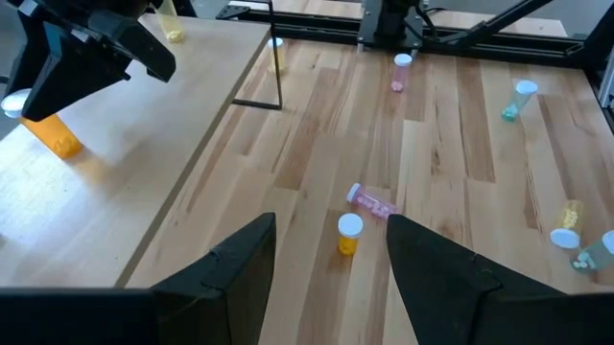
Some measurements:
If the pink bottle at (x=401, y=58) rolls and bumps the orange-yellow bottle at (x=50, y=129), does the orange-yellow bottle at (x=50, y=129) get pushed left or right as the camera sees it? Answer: left
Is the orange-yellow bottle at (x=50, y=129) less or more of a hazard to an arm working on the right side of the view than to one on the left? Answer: less
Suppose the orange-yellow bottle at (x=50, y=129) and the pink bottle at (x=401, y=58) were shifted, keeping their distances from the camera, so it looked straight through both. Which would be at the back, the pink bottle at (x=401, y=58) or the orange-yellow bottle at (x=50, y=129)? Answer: the pink bottle
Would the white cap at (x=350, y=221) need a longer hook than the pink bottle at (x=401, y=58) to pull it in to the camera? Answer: no
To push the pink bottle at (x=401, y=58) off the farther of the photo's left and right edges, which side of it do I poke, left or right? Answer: right
